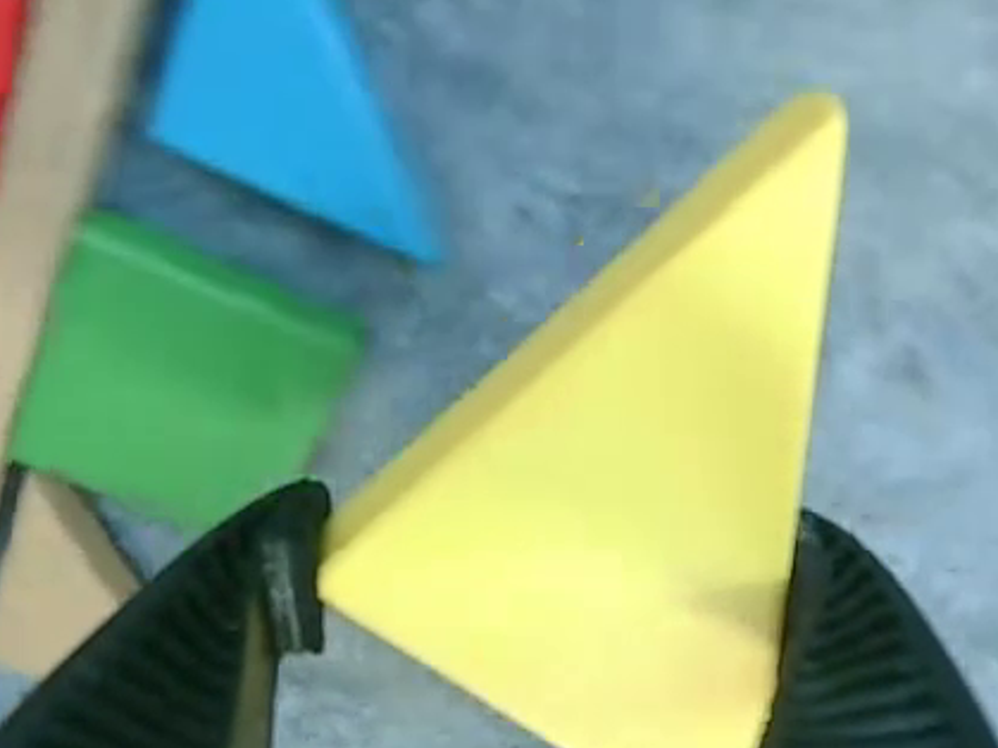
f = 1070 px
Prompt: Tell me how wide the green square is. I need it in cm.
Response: 4

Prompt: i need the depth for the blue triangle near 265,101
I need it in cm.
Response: 12

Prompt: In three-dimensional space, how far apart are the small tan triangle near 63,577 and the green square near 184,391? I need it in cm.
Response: 4

